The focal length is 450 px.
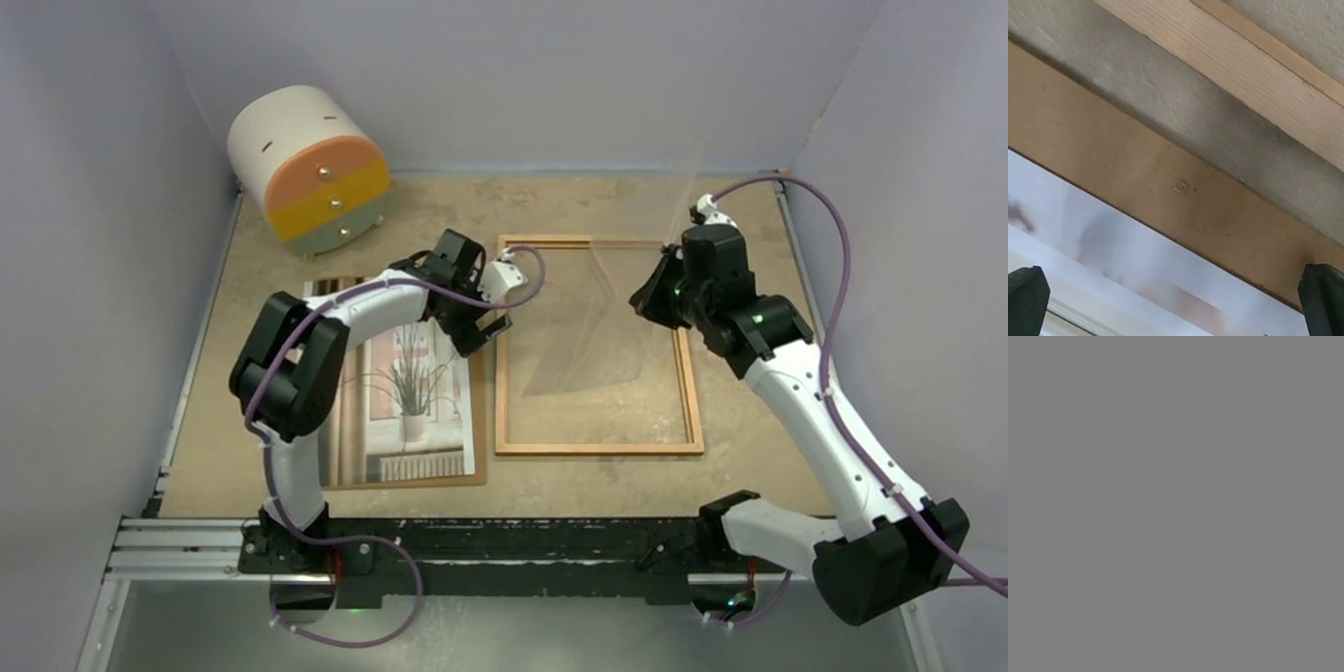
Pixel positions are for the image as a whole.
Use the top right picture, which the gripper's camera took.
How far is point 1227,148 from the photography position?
0.494 ft

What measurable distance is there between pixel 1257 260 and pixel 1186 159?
1.75 inches

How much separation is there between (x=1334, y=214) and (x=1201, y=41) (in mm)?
72

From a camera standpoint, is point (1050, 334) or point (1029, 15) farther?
point (1050, 334)

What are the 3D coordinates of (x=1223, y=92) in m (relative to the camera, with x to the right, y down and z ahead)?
(0.016, -0.024, 0.146)

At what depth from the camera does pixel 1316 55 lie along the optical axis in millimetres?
137

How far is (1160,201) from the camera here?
0.523 ft

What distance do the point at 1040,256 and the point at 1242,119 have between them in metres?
0.094

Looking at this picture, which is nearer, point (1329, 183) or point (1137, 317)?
point (1329, 183)

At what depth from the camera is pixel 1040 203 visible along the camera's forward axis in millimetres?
168

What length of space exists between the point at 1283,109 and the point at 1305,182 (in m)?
0.026

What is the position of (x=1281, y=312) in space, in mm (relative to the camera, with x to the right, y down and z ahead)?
(39, 54, 160)

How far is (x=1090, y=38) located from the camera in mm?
151

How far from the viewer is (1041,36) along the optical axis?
6.09 inches

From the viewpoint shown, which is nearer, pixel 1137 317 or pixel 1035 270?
pixel 1035 270

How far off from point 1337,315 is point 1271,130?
0.061 meters

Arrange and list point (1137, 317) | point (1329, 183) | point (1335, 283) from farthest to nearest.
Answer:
1. point (1137, 317)
2. point (1329, 183)
3. point (1335, 283)

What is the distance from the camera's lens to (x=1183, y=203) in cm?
15.8

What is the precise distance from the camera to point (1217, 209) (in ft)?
0.510

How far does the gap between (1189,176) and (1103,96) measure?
4.0 cm

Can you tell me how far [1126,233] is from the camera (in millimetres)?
164

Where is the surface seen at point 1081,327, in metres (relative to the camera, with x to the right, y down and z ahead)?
(-0.038, 0.065, 0.180)

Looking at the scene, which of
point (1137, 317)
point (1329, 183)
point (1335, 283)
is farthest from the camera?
point (1137, 317)
